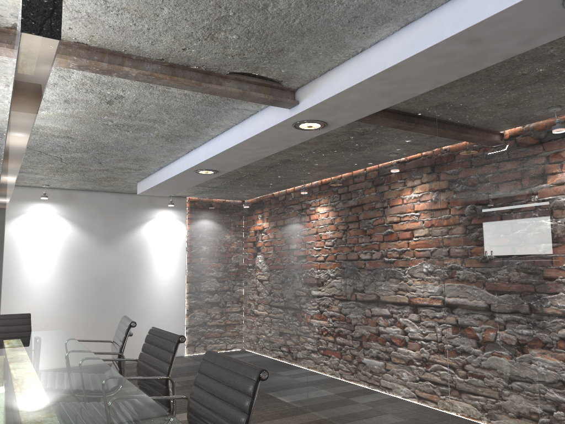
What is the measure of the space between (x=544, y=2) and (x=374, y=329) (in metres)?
2.36

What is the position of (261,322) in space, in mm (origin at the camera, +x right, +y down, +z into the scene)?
(-202, 1082, 4785)

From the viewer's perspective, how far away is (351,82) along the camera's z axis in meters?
2.30

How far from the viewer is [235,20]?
1952mm

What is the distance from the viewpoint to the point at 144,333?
6328 millimetres

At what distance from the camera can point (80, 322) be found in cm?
595

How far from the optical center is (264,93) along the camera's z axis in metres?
2.63

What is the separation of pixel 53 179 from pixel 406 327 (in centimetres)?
411

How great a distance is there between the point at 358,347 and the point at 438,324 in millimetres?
779

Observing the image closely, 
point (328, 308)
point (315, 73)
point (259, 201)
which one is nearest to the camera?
point (315, 73)

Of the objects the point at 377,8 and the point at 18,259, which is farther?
the point at 18,259

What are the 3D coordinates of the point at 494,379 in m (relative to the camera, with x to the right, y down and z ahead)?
(1.12, 0.88, 2.59)

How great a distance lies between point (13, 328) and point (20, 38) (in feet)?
10.9

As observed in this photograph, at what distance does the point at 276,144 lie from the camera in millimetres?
3390

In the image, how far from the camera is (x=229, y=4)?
6.00 ft

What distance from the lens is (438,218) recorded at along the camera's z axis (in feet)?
9.70

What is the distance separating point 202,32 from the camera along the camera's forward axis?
6.71ft

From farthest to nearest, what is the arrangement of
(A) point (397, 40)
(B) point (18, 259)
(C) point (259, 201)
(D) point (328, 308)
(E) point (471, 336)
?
(B) point (18, 259) → (C) point (259, 201) → (D) point (328, 308) → (E) point (471, 336) → (A) point (397, 40)

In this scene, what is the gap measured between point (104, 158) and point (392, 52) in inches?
121

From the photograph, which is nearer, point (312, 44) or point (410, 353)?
point (312, 44)

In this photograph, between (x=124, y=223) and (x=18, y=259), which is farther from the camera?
(x=124, y=223)

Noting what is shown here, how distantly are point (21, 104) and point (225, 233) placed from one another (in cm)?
429

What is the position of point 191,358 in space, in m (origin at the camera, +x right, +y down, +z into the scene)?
(-1.19, 1.90, 6.36)
